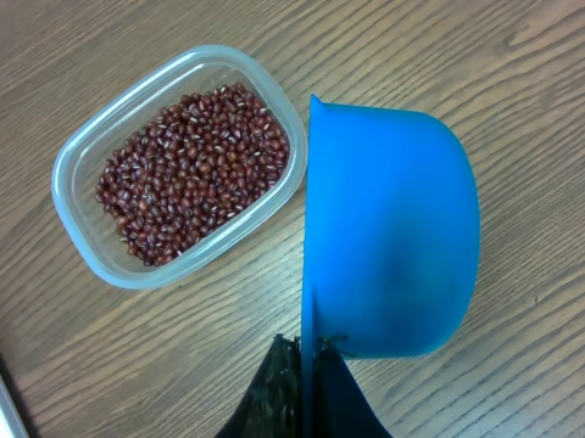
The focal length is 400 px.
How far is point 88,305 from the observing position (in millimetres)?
331

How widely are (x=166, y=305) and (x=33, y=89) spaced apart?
0.226 m

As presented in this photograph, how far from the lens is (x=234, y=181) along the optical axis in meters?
0.269

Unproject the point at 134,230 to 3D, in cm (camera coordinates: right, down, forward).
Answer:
(-10.8, 0.8, 27.8)

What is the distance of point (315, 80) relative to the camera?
31.2cm

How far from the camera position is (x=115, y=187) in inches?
11.09

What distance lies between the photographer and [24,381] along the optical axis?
13.20 inches

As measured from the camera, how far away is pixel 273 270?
306mm

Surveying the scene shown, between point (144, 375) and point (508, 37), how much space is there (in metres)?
0.385

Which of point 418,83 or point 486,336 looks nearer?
point 486,336

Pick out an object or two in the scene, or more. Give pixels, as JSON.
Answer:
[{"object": "blue scoop", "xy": [396, 231]}]

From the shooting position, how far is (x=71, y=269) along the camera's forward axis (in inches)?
13.23

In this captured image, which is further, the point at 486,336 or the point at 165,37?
the point at 165,37

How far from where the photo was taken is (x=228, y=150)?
0.893ft

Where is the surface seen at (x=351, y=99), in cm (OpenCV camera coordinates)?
(4.7, -9.4, 30.6)

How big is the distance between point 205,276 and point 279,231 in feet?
0.227

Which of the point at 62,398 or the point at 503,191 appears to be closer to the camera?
the point at 503,191

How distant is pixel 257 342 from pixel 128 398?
0.115m
